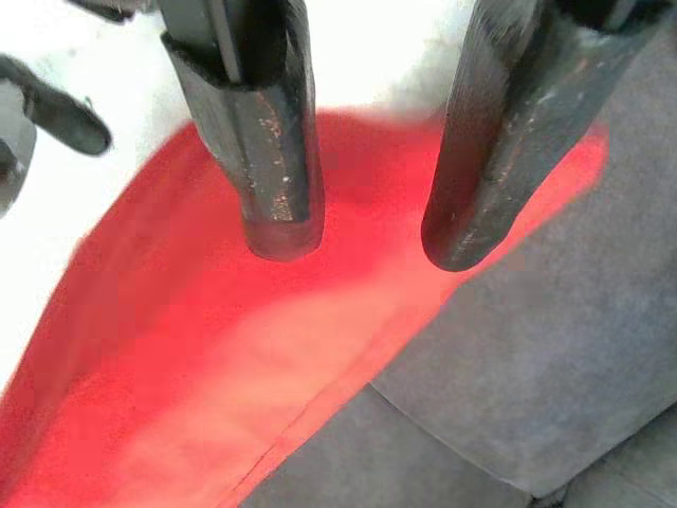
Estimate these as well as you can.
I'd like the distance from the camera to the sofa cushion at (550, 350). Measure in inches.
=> 19.3 inches
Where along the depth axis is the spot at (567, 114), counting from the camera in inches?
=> 2.2 inches
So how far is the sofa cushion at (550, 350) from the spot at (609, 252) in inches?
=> 5.2 inches
